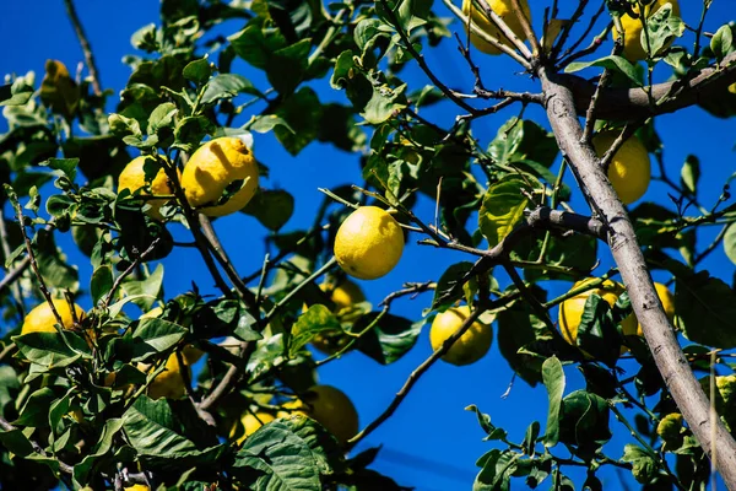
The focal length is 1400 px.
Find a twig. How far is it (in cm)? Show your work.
Position in the image: (420, 373)
Opposite edges: (351, 447), (485, 301)
Size in the image = √((485 − 351)² + (447 − 301)²) = 198 px
True size ≈ 20.8 cm
Depth = focal length × true size / size in the image = 1400 × 20.8 / 198 = 147.1 cm
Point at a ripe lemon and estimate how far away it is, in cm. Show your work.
Position in the image: (221, 177)
Opposite edges: (200, 210), (243, 141)
Size in the image = √((243 − 200)² + (210 − 141)²) = 81 px
True size ≈ 8.0 cm
Depth = focal length × true size / size in the image = 1400 × 8.0 / 81 = 138.3 cm
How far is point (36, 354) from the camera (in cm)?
123.2
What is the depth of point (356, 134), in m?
1.94
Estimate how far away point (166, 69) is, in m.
1.61
